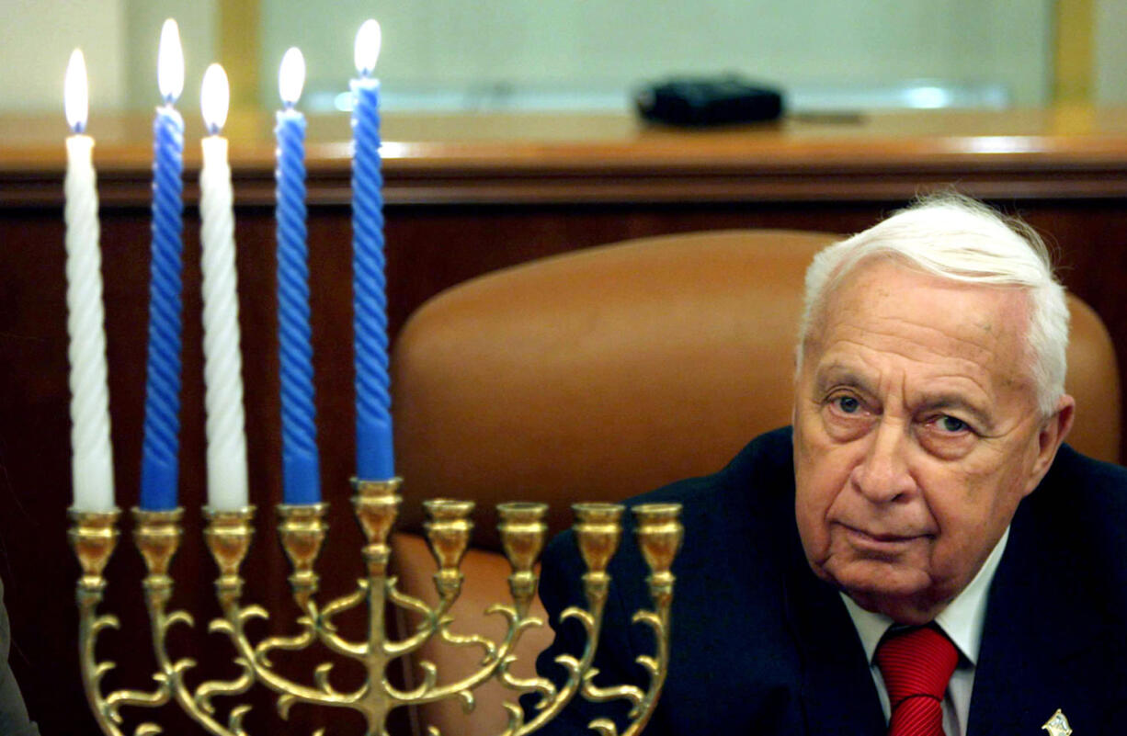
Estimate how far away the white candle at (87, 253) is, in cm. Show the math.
Edge pixels: (78, 49), (93, 512)
Actual size ~ 14.6 cm
Size in the image = sqrt((93 - 78)**2 + (512 - 49)**2) = 463 px
Focal length ~ 5990 px
Distance = focal length * actual size / size in the image = 5990 * 14.6 / 463 = 188.9 cm
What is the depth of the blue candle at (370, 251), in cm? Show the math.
Edge pixels: (361, 25), (375, 480)
Actual size ~ 14.5 cm
Size in the image = sqrt((375 - 361)**2 + (480 - 25)**2) = 455 px
Distance = focal length * actual size / size in the image = 5990 * 14.5 / 455 = 190.9 cm
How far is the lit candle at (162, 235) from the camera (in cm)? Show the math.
Edge pixels: (171, 18), (159, 510)
Actual size ~ 15.7 cm
Size in the image = sqrt((171 - 159)**2 + (510 - 18)**2) = 492 px
Distance = focal length * actual size / size in the image = 5990 * 15.7 / 492 = 191.1 cm
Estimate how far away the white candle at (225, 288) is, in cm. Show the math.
Edge pixels: (214, 63), (228, 510)
Actual size ~ 14.1 cm
Size in the image = sqrt((228 - 214)**2 + (510 - 63)**2) = 447 px
Distance = focal length * actual size / size in the image = 5990 * 14.1 / 447 = 188.9 cm
